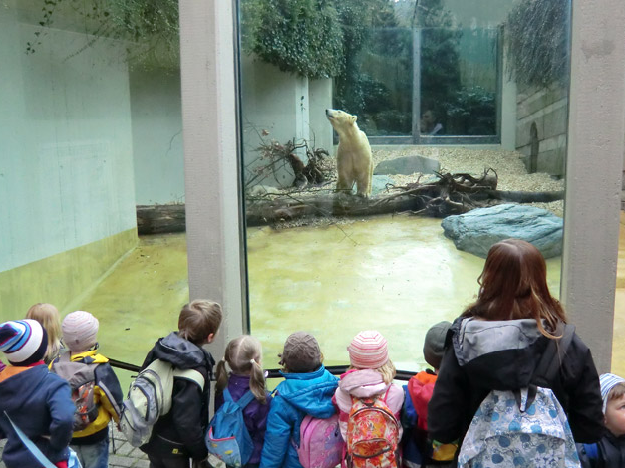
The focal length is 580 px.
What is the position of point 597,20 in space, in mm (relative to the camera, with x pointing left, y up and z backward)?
(-1343, 1007, -2645)

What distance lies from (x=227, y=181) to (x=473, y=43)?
5.46ft

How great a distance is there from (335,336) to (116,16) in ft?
8.59

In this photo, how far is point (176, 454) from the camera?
7.78 ft

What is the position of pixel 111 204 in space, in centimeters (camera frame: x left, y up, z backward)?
(141, 21, -420)

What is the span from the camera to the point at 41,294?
14.3ft

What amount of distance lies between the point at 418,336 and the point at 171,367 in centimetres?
175

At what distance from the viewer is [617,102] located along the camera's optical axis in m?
2.66

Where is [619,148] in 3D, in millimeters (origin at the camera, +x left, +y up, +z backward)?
(-1460, 405, -2682)

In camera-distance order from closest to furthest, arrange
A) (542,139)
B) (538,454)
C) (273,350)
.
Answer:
1. (538,454)
2. (542,139)
3. (273,350)

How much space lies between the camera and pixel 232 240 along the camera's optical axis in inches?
139

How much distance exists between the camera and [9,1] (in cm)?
412

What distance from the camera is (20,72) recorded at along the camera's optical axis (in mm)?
4179

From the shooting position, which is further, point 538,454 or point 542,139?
point 542,139

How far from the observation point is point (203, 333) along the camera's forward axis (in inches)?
94.1

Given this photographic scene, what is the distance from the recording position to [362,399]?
2.02 m

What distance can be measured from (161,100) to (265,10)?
34.8 inches

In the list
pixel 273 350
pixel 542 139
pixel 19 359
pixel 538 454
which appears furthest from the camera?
pixel 273 350

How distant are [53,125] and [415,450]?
3.37 meters

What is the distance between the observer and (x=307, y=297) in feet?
12.5

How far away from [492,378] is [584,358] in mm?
282

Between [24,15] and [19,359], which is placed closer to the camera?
[19,359]
